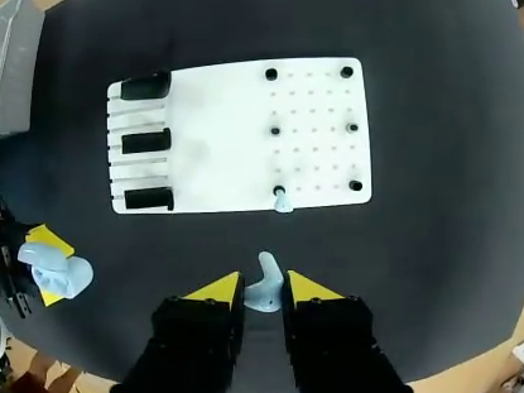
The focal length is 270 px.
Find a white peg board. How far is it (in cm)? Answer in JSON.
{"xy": [225, 164], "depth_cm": 27.5}
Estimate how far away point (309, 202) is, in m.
0.277
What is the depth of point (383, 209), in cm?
28.1
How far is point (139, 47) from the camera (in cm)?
27.2
